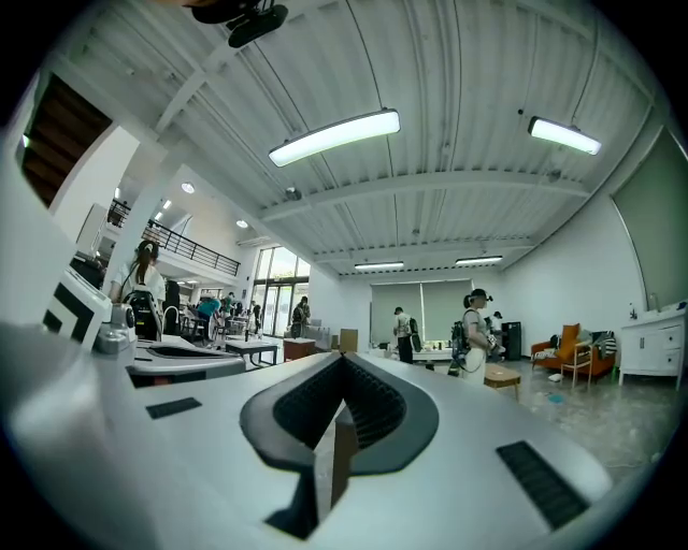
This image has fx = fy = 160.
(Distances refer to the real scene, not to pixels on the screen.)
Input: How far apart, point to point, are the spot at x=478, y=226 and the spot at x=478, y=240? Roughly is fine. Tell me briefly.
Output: Estimated: 0.7 meters.
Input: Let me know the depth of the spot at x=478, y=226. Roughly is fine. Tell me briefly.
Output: 2.6 meters.
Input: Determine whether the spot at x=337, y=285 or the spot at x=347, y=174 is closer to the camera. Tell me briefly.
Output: Should be the spot at x=347, y=174.
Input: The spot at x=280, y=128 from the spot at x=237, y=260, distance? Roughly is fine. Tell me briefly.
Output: That's roughly 7.6 meters.
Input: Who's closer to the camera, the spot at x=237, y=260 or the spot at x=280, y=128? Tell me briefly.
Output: The spot at x=280, y=128 is nearer the lens.
